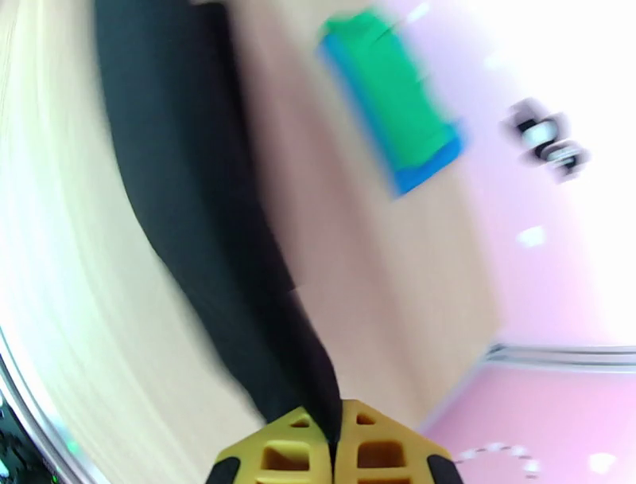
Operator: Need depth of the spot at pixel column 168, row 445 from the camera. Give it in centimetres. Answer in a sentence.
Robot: Along the camera's viewing axis, the spot at pixel column 168, row 445 is 27 centimetres out.
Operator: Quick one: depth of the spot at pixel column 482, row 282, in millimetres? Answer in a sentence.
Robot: The depth of the spot at pixel column 482, row 282 is 579 millimetres.
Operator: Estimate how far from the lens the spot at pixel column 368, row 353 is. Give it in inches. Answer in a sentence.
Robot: Relative to the camera, the spot at pixel column 368, row 353 sits at a depth of 17 inches.
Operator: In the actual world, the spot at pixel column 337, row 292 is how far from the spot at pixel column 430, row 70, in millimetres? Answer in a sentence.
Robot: The direct distance between the spot at pixel column 337, row 292 and the spot at pixel column 430, row 70 works out to 427 millimetres.
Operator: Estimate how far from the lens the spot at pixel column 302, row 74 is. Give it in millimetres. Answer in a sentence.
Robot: The spot at pixel column 302, row 74 appears at a camera distance of 408 millimetres.
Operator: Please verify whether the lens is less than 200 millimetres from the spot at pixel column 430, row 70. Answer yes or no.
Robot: No
